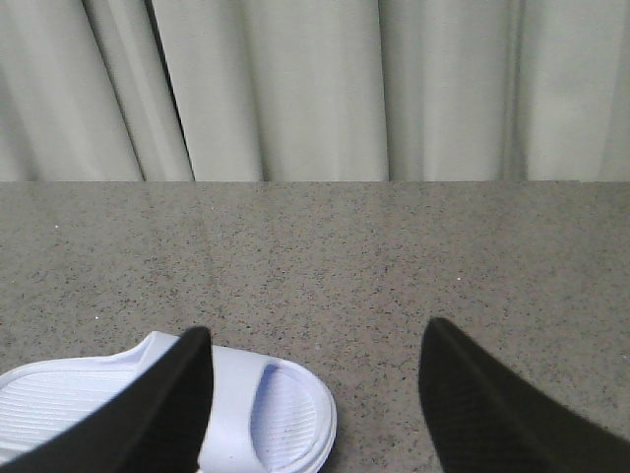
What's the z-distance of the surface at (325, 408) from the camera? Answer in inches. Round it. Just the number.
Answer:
12
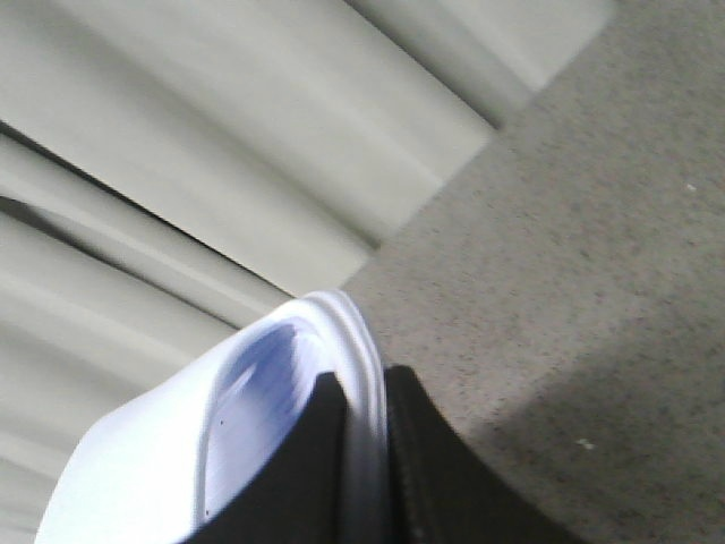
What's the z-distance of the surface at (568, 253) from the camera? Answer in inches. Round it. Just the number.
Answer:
14
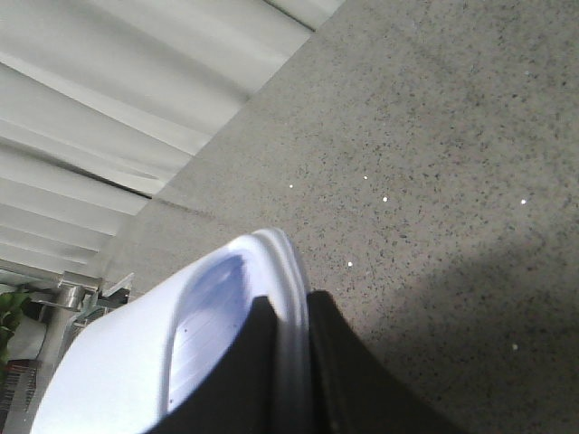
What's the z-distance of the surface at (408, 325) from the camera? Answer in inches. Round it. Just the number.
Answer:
12
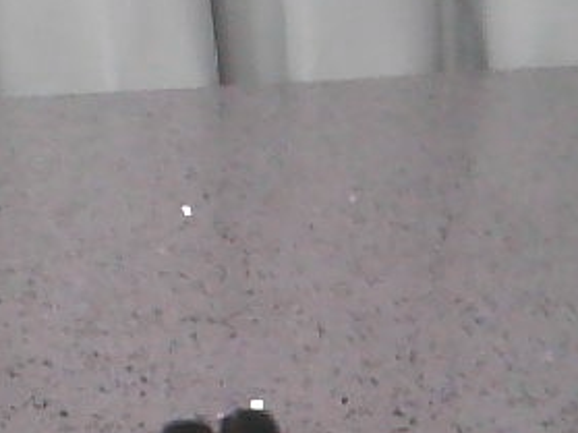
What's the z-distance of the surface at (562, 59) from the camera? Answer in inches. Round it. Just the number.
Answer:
25
